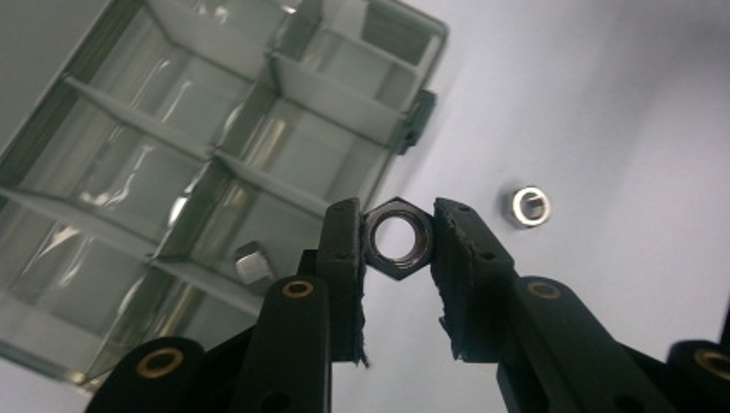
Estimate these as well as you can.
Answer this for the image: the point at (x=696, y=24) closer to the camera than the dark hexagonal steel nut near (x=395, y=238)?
no
